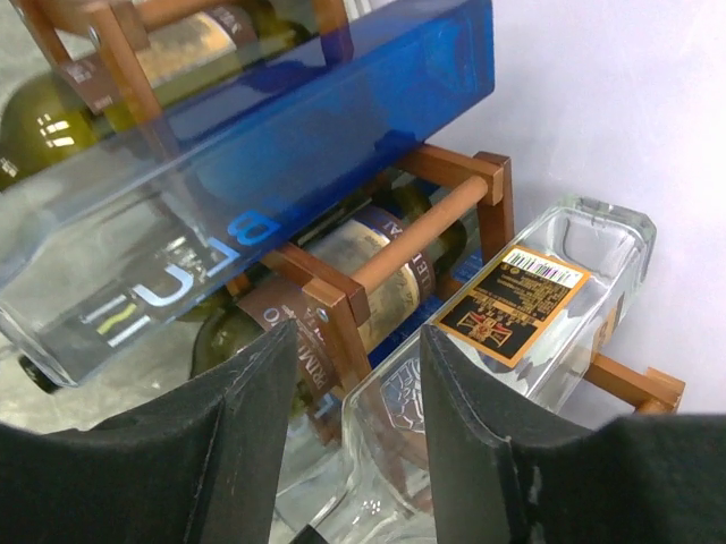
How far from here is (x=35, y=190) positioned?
185mm

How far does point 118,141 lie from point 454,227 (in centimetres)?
17.8

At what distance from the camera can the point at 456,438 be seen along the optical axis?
0.078 meters

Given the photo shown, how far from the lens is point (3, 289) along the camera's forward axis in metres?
0.158

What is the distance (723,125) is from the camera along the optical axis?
27.6cm

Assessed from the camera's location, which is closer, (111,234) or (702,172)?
(111,234)

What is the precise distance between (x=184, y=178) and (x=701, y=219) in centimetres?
29.7

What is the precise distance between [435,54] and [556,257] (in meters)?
0.127

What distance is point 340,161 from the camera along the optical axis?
23.6 centimetres

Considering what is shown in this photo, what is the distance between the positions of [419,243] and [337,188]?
0.049 metres

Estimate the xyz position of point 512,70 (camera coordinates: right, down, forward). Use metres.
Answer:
(0.128, -0.173, 0.416)

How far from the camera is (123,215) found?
17.5 centimetres

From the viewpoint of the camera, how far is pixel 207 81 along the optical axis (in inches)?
10.13

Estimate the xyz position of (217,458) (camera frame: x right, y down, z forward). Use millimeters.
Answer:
(-23, 29, 77)

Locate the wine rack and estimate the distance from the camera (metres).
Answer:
[458, 209], 0.245 metres

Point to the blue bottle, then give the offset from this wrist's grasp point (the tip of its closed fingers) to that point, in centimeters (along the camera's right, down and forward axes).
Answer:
(261,170), offset (-4.1, -6.1, 5.8)

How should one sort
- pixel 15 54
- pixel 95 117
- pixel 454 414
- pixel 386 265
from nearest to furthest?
pixel 454 414 < pixel 386 265 < pixel 95 117 < pixel 15 54

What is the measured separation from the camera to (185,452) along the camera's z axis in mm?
64

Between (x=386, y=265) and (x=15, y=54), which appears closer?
(x=386, y=265)
